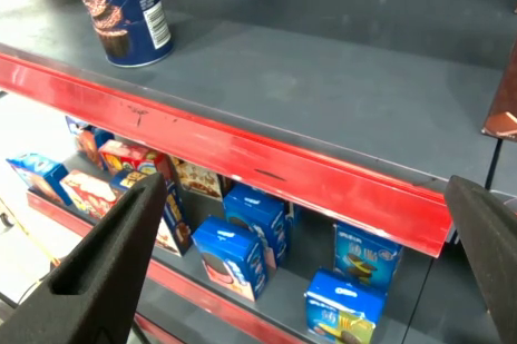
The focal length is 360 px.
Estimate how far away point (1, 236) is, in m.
1.60
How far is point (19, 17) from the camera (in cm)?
46.1
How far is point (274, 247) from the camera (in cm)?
60.9
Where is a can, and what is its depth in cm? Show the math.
Position in the image: (126, 17)
Endpoints: (96, 31), (168, 31)
Size in the image = 168 - 96 = 72 px
Physical size ~ 6.4 cm
Depth = focal length * physical size / size in the image = 360 * 6.4 / 72 = 32.0 cm
